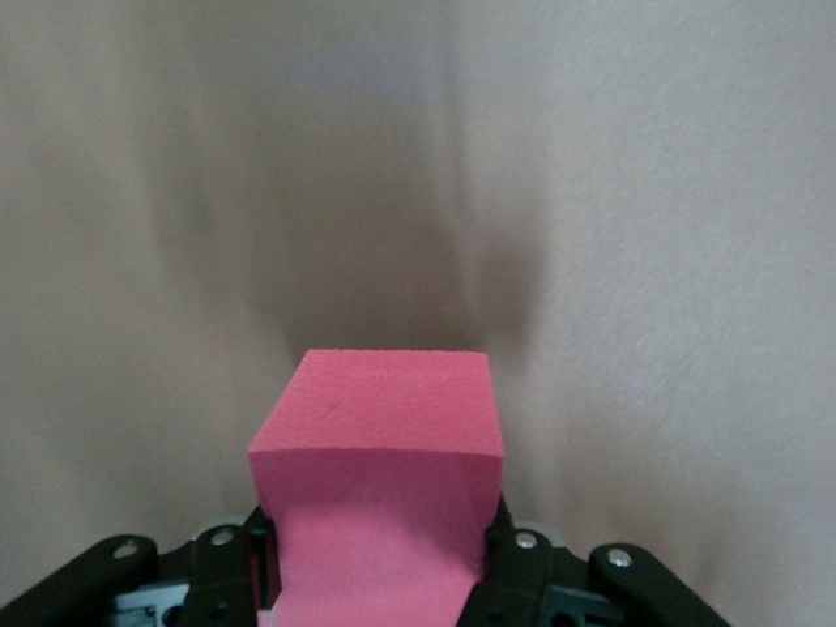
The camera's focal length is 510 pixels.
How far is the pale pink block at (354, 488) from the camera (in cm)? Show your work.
Physical size ≈ 5.9 cm
Edges: (256, 488), (499, 488)
Size in pixels = 499 − 256 = 243 px
Distance = focal length × physical size ÷ size in pixels = 510 × 5.9 ÷ 243 = 12.4 cm
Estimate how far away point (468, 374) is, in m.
0.15
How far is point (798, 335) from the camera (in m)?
0.17
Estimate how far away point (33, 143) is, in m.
0.20
